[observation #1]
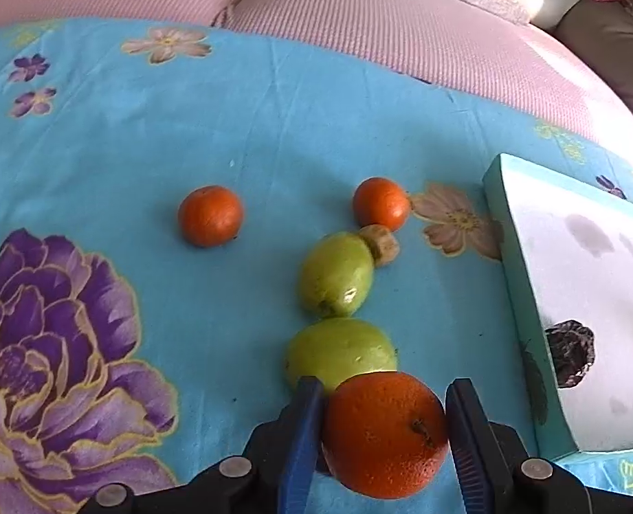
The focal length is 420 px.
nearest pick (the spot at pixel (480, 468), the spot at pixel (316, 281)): The spot at pixel (480, 468).
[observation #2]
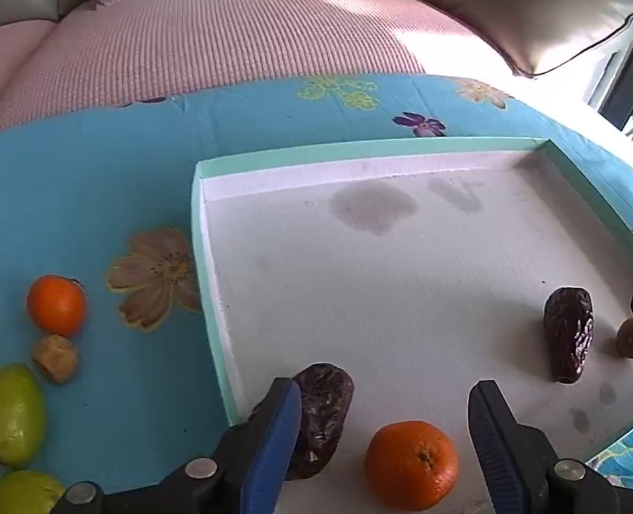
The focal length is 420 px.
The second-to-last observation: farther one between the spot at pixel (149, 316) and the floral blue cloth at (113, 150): The floral blue cloth at (113, 150).
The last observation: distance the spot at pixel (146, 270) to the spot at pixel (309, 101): 0.218 m.
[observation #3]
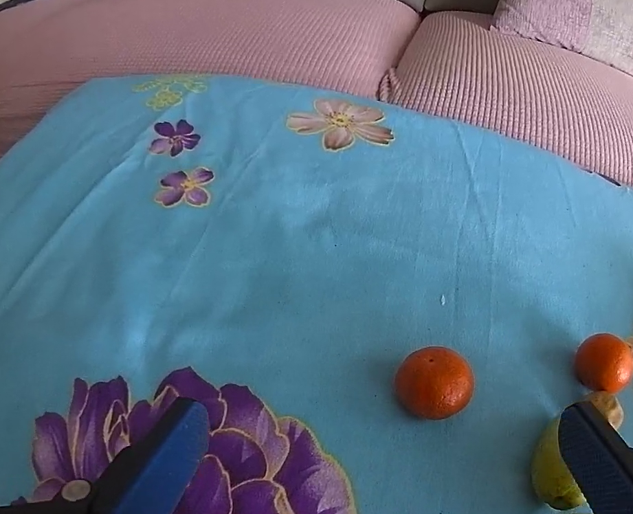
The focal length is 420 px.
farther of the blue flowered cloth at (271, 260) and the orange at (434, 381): The blue flowered cloth.
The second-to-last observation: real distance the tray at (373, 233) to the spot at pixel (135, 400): 0.169 m.
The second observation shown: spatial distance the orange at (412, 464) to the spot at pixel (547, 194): 0.266 m.
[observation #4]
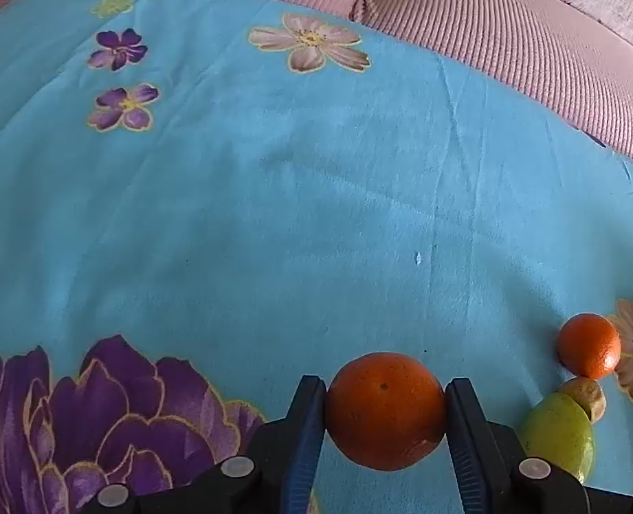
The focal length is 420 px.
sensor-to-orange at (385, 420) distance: 0.101 m.
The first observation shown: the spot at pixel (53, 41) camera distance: 0.316 m.
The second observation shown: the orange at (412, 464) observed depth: 0.144 m.
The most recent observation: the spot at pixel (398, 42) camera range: 0.303 m.
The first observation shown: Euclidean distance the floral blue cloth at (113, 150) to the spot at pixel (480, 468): 0.274 m.
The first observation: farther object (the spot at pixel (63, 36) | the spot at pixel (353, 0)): The spot at pixel (353, 0).
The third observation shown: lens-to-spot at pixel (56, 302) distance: 0.209 m.
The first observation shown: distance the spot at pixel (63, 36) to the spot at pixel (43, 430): 0.366 m.
